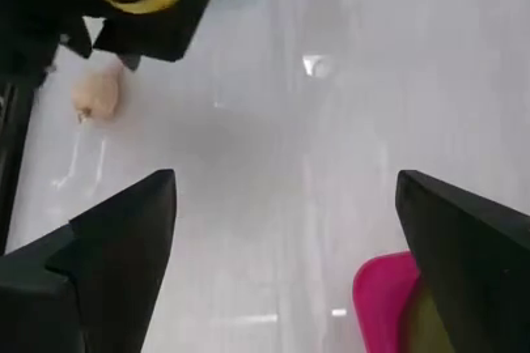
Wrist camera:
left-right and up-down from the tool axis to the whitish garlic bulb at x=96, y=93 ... 5.9 in left, 1.9 in down
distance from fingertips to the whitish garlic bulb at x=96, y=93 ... 12.1 in
